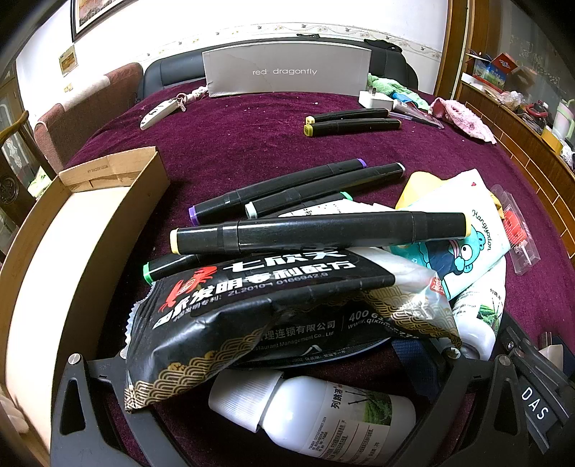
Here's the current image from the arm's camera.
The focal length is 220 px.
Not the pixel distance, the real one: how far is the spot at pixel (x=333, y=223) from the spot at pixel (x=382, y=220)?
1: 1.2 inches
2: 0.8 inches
2: 0.8 inches
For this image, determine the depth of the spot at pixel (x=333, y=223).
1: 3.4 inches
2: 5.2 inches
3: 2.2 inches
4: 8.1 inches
1: 3.4 inches
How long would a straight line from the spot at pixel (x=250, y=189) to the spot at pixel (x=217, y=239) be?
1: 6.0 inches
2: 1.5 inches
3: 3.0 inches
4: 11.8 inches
3: 3.0 inches
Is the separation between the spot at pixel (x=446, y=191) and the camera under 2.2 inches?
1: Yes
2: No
2: No
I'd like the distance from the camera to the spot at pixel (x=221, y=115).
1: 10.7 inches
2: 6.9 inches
1: 10.7 inches
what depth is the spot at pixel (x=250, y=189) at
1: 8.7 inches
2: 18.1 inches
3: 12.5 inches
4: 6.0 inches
4: 6.0 inches
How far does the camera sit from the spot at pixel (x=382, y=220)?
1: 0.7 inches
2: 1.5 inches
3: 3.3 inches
3: 3.3 inches
